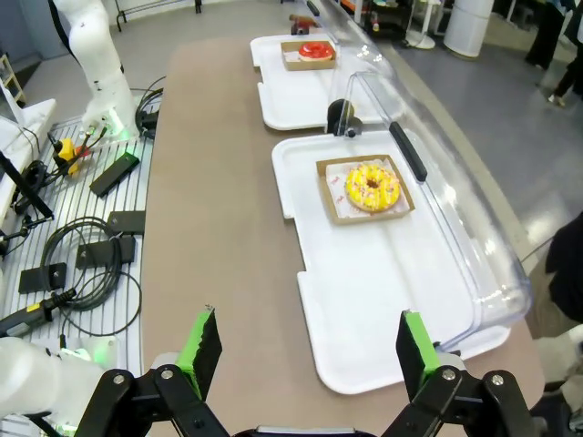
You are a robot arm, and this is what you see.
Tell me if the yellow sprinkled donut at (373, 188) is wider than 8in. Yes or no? no
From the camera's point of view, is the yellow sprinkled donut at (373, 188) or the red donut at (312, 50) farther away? the red donut
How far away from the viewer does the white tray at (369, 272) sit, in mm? ~488mm
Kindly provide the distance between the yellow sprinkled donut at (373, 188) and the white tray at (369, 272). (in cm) ~14.3cm
